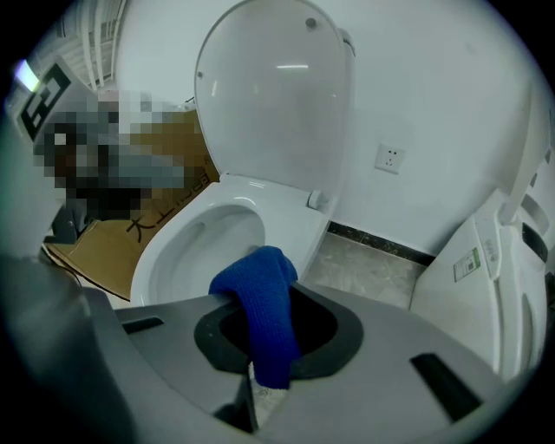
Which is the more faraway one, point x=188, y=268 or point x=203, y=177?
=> Farther: point x=203, y=177
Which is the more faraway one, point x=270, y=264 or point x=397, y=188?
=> Farther: point x=397, y=188
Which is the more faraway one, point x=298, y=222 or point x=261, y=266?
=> Farther: point x=298, y=222
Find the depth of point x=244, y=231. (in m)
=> Around 0.435m.
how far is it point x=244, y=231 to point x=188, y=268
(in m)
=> That's roughly 0.209m.
